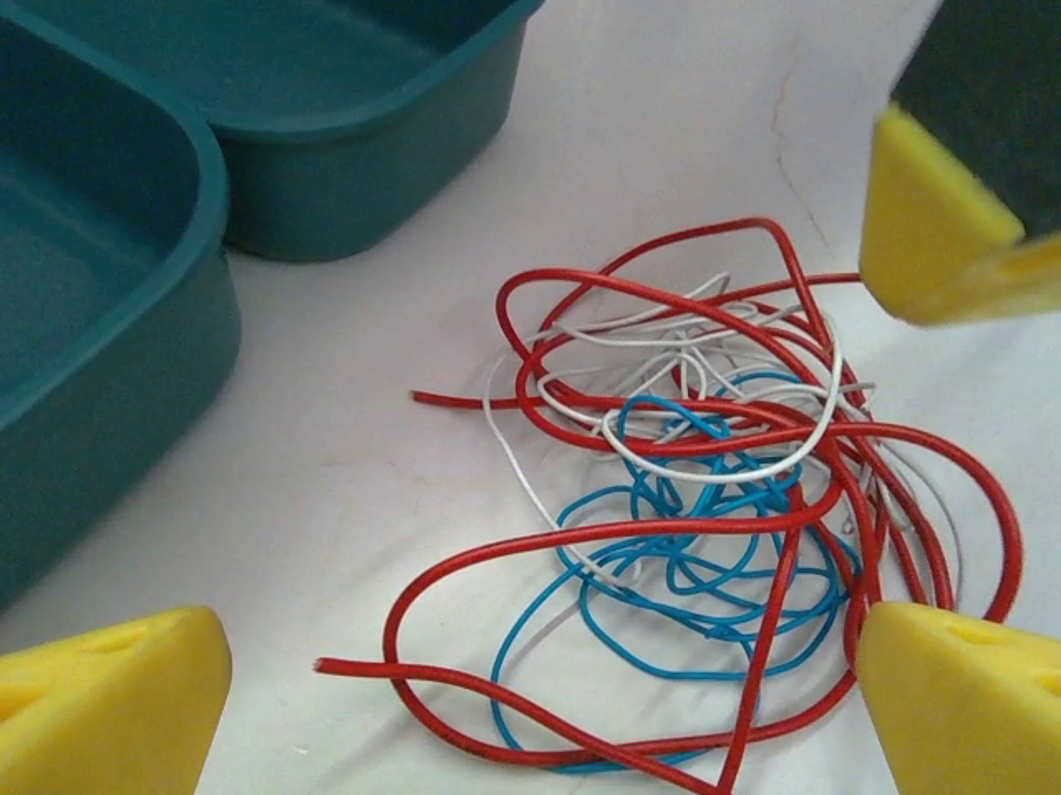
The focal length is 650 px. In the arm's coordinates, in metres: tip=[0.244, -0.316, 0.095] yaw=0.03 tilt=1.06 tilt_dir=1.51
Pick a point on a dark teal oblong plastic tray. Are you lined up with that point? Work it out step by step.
Dark teal oblong plastic tray: at (322, 128)
Where the gripper would land if lowered vertically: (491, 723)
Gap right in the picture: about -0.054 m
Gap up in the picture: about 0.130 m
Picture right, in the arm's axes = (cos(yaw), sin(yaw)) = (cos(0.03), sin(0.03)) = (1.000, 0.030)
Picture up, in the arm's axes = (-sin(yaw), cos(yaw)) = (-0.030, 1.000)
Move = gap right * picture right + gap up * picture up = -0.054 * (1.000, 0.030) + 0.130 * (-0.030, 1.000) = (-0.058, 0.128) m
New position = tip + move = (0.244, -0.316) + (-0.058, 0.128) = (0.186, -0.188) m
Distance to move = sqrt((-0.058)^2 + 0.128^2) = 0.141 m
Lined up (within 0.02 m)? 0.141 >= 0.02, so no
